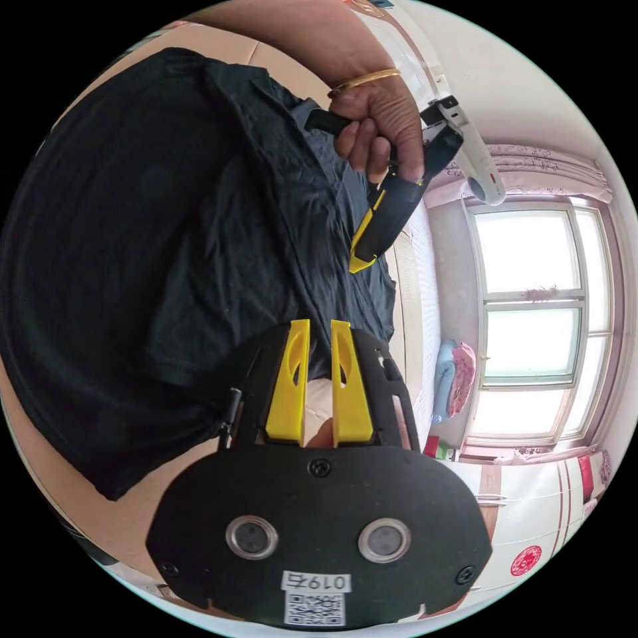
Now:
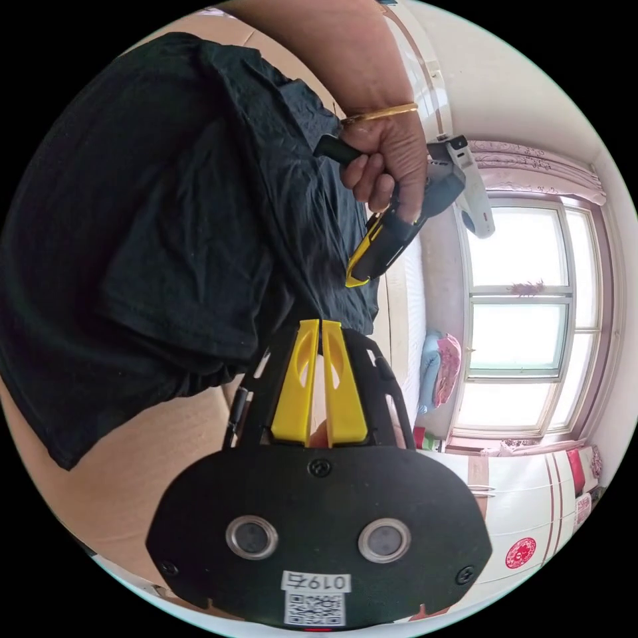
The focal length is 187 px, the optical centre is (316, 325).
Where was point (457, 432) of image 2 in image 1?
[471, 441]
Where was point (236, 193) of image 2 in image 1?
[261, 240]
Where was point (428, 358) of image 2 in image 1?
[443, 368]
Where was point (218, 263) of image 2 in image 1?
[250, 314]
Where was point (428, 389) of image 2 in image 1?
[442, 398]
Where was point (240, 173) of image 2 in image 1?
[263, 217]
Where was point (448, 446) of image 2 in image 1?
[461, 455]
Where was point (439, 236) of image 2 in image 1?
[451, 242]
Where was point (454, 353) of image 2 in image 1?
[469, 362]
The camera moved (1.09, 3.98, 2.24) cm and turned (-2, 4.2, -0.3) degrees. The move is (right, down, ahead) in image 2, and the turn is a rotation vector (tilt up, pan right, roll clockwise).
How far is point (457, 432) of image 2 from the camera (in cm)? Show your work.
Same point in image 1: (471, 441)
Lens distortion: too large to triangulate
Estimated depth ≈ 239.3 cm
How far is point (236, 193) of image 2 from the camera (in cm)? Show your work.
Same point in image 1: (261, 240)
Lens distortion: too large to triangulate
Estimated depth ≈ 16.1 cm
